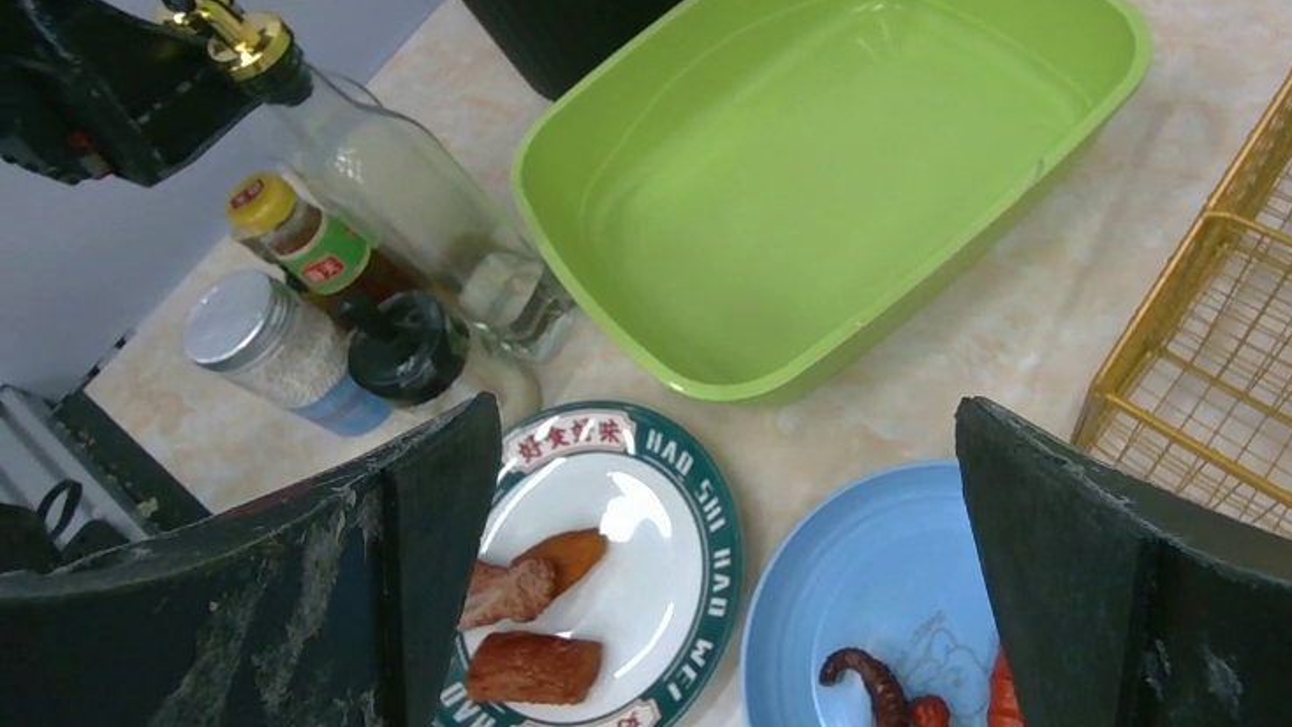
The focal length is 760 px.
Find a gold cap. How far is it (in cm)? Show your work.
Location: (261, 199)
Opposite edges: (234, 229), (283, 180)
Size in pixels = √((283 - 234)² + (229 - 180)²) = 69 px
Physical size ≈ 3.3 cm
Depth = focal length · physical size / size in pixels = 760 · 3.3 / 69 = 36.3 cm
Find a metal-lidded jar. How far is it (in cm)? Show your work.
Location: (261, 338)
Opposite edges: (270, 400), (317, 310)
Size in pixels = √((317 - 270)² + (400 - 310)²) = 102 px
Physical size ≈ 5.7 cm
Depth = focal length · physical size / size in pixels = 760 · 5.7 / 102 = 42.5 cm
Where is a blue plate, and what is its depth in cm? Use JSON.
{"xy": [873, 585], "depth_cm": 39.2}
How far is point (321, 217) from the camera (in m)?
0.40
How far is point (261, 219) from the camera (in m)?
0.38
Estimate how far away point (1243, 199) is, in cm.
35.6
